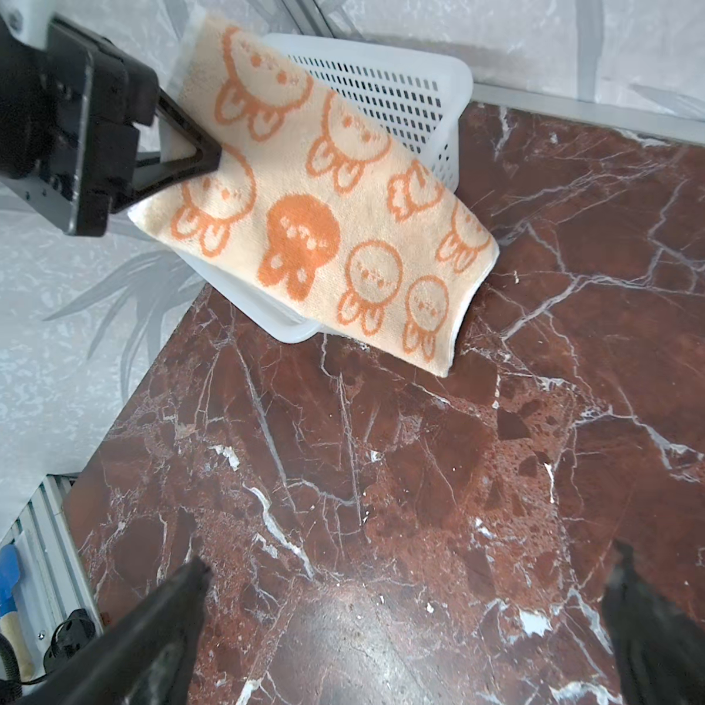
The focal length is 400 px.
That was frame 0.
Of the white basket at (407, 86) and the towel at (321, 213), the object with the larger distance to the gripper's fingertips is the white basket.
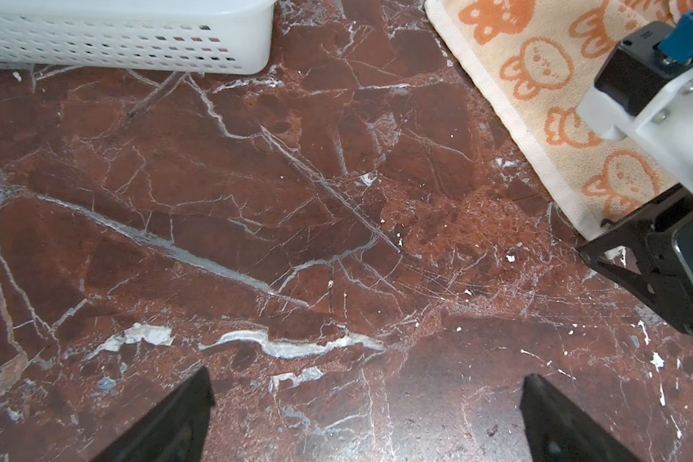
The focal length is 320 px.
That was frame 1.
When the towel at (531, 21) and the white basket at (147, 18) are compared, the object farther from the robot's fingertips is the towel.
